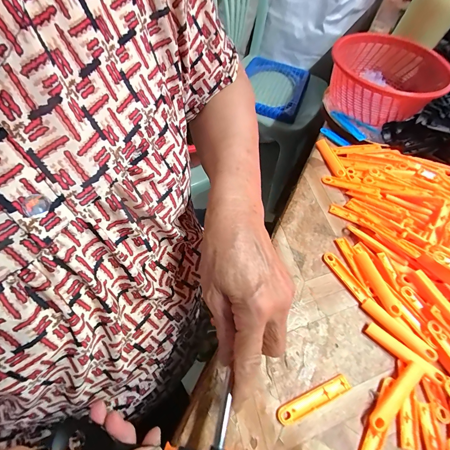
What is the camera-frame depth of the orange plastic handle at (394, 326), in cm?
27.6
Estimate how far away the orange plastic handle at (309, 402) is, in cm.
24.2
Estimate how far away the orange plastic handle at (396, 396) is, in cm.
24.5
